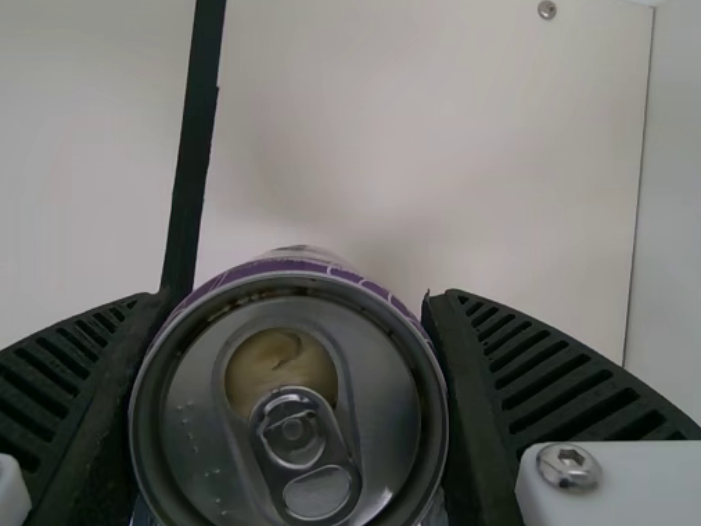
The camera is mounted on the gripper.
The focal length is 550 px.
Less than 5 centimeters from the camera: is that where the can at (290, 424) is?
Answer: No.
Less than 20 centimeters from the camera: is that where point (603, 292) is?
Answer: No.
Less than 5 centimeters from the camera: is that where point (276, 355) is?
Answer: No.
